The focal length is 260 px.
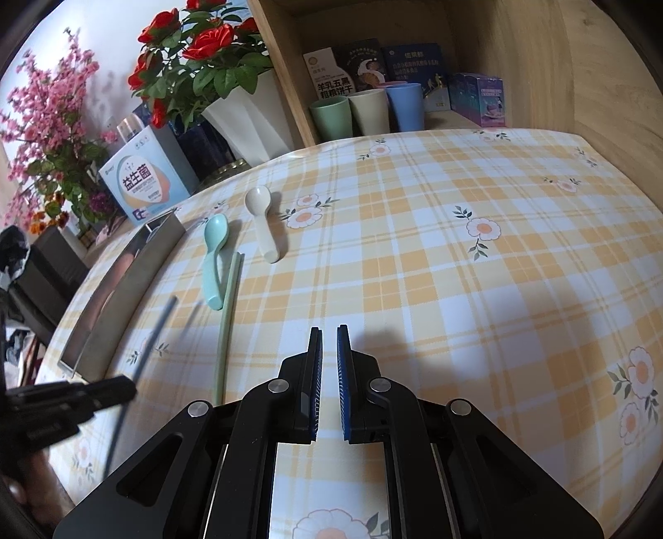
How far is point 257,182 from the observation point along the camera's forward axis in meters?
0.389

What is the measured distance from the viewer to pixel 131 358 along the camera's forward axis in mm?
198

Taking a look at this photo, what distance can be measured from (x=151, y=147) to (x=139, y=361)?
54.4cm

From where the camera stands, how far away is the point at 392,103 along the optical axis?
0.389 m

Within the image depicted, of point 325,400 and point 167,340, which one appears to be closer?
point 325,400

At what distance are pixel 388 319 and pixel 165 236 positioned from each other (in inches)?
12.96

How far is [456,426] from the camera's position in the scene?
0.058 m

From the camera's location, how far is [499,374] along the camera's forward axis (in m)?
0.106

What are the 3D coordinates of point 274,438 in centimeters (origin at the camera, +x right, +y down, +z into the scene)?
(-1.6, 4.8, 6.4)

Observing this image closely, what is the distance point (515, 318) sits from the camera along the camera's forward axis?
12.3 centimetres

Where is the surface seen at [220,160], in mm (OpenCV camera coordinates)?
(-312, -336, 651)

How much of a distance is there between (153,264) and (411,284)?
321 millimetres

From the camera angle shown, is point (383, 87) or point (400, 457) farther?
point (383, 87)

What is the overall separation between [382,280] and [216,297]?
0.135 metres

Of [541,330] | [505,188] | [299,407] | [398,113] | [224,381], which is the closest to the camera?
[299,407]

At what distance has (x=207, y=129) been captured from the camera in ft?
1.885

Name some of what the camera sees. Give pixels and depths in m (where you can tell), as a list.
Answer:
- blue chopstick (155, 331): 0.214 m
- wooden wall (580, 83)

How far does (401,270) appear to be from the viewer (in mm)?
179
